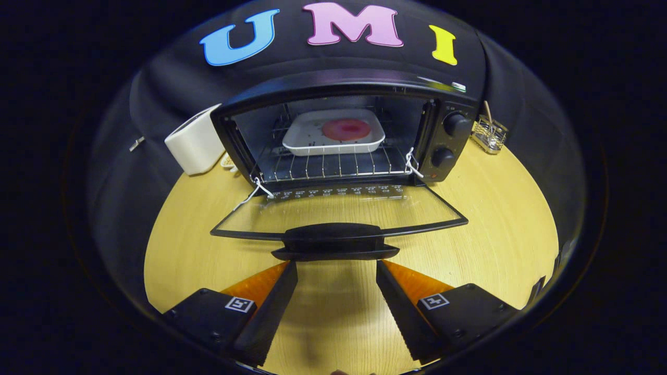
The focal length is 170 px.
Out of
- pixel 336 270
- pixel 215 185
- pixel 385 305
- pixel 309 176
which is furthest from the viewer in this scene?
pixel 215 185

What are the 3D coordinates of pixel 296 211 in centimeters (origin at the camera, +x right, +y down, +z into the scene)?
(-6.4, 3.1, 25.7)

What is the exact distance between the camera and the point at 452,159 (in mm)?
193

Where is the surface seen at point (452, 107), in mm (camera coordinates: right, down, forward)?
(128, -112, 134)

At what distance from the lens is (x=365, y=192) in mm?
270

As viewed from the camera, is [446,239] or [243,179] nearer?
[446,239]

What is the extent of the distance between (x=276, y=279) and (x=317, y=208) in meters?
0.16

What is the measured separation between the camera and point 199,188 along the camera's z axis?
12.63 inches

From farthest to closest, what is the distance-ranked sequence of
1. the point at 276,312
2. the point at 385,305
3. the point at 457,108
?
1. the point at 385,305
2. the point at 457,108
3. the point at 276,312

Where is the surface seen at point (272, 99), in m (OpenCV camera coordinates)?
(-0.065, -0.109, 0.136)

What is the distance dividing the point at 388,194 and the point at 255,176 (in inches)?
8.38

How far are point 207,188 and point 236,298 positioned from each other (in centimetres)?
36.7

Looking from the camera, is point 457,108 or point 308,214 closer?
point 457,108

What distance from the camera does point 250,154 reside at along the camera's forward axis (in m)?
0.21

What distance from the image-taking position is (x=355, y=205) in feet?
0.85

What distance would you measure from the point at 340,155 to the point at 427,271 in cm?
22.7

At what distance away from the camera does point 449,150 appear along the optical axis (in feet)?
0.62

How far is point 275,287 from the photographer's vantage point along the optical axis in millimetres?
97

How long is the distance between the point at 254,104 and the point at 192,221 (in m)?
0.30

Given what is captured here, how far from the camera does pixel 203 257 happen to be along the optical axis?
0.20m

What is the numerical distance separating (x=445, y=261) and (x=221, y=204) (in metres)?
0.40

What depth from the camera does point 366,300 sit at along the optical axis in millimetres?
166

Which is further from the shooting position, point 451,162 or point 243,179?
point 243,179
